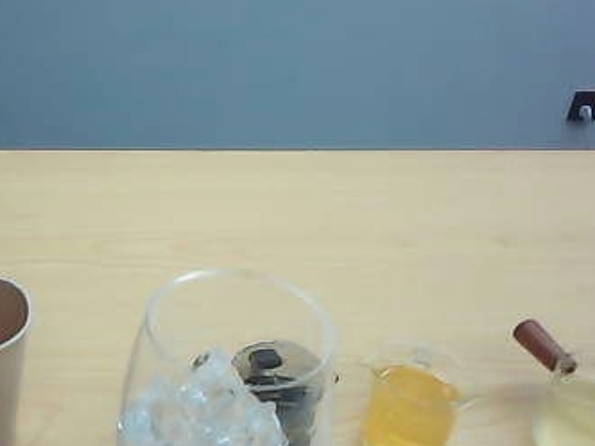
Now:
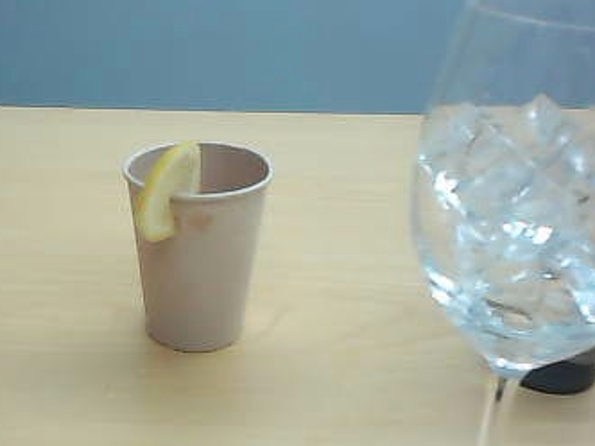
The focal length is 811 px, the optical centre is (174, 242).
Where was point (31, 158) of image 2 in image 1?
out of view
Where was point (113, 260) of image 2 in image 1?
out of view
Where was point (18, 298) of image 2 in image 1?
out of view
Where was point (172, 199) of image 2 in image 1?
out of view
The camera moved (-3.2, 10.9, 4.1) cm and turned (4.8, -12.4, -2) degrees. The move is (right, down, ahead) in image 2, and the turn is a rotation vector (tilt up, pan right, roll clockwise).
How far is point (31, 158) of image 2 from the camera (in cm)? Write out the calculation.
In image 1: out of view, so can't triangulate
Depth ≈ 67.5 cm
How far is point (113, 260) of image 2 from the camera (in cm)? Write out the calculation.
In image 1: out of view, so can't triangulate
Depth ≈ 51.2 cm
